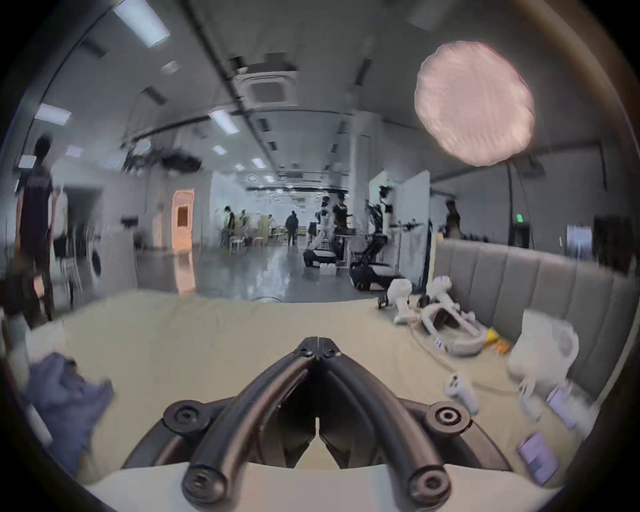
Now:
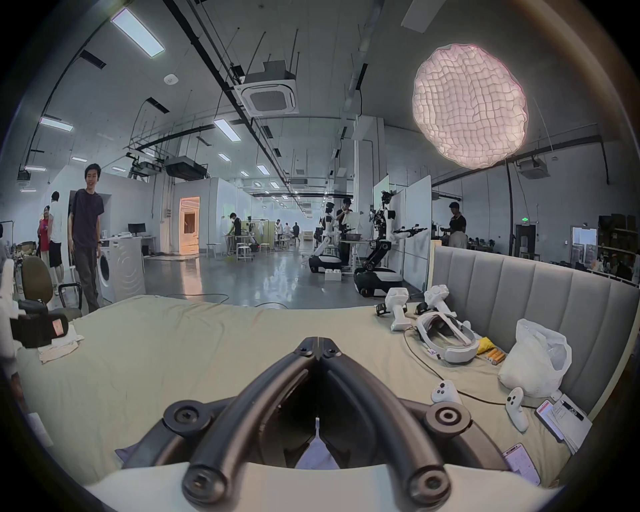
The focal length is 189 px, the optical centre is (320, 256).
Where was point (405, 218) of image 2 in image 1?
[401, 213]
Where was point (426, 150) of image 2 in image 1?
[422, 147]
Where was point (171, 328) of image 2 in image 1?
[163, 321]
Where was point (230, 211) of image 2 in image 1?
[224, 205]
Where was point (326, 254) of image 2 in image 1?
[320, 248]
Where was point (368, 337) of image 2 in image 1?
[372, 330]
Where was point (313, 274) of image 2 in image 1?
[308, 268]
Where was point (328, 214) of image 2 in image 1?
[324, 208]
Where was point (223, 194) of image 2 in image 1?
[217, 188]
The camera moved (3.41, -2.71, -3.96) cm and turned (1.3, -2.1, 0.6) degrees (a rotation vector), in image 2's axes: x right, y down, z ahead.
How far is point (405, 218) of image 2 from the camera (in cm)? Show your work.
Same point in image 1: (401, 213)
Lens distortion: too large to triangulate
Estimated depth ≈ 322.7 cm
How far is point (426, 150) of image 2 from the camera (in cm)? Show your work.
Same point in image 1: (422, 147)
Lens distortion: too large to triangulate
Estimated depth ≈ 584.8 cm
